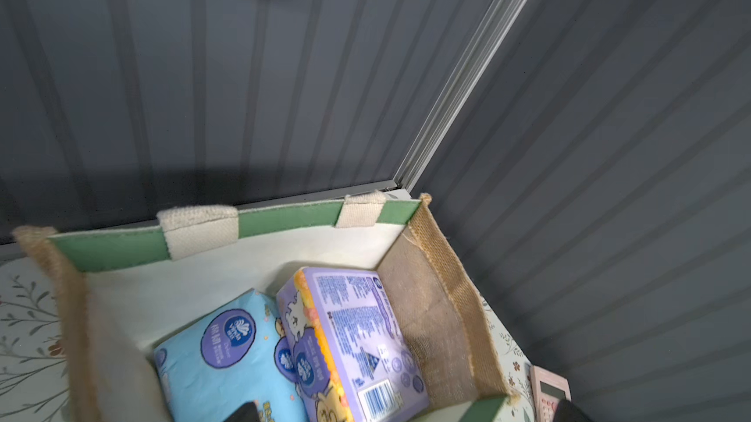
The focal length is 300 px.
If you stood facing the lens, would the blue pack @ (217, 366) be on your right compared to the cartoon-printed pack @ (342, 353)?
a) no
b) yes
=> b
Suppose a half-photo thumbnail must exclude the blue pack @ (217, 366). Which half, right or left, should it show?
a) right
b) left
=> a
